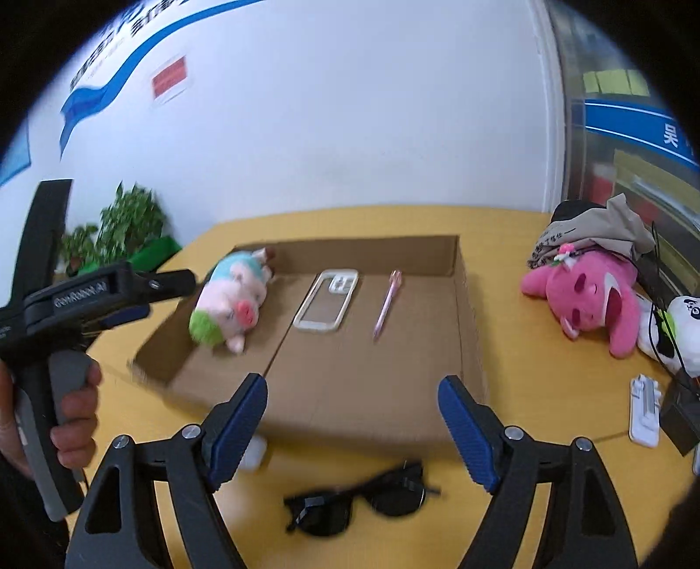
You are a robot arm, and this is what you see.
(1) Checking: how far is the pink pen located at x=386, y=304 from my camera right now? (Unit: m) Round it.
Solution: 0.42 m
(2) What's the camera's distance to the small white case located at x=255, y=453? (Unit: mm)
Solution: 241 mm
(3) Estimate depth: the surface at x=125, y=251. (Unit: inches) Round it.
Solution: 39 in
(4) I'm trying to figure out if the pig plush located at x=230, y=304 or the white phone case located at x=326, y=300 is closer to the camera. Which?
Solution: the pig plush
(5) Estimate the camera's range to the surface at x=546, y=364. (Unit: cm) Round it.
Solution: 29 cm
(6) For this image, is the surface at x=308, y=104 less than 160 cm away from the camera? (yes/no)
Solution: yes
